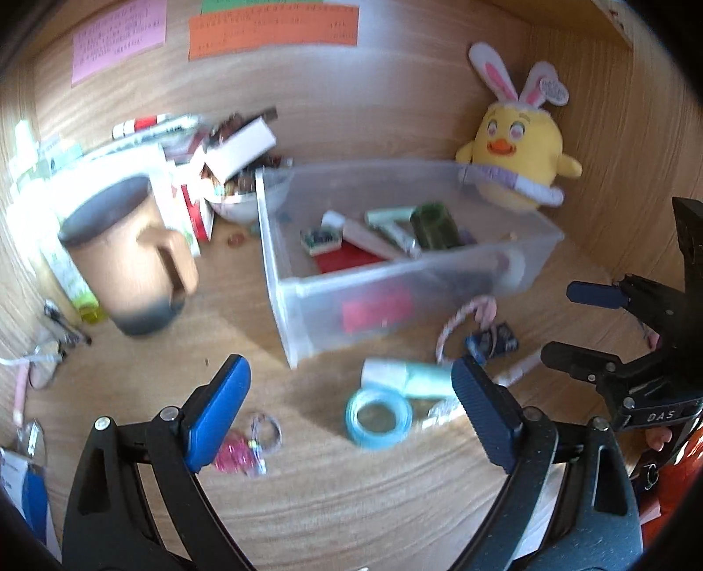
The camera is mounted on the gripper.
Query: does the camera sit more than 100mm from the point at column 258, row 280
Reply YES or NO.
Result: YES
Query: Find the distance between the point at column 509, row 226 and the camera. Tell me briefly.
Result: I'd say 259mm.
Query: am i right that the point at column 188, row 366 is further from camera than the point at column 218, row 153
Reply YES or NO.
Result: NO
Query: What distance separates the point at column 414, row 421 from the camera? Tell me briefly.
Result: 154mm, roughly.
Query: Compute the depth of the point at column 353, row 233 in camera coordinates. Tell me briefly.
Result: 257mm or so.
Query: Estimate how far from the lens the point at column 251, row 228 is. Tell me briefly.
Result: The point at column 251, row 228 sits about 285mm away.
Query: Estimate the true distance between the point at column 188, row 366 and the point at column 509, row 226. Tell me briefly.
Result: Roughly 338mm in a straight line.
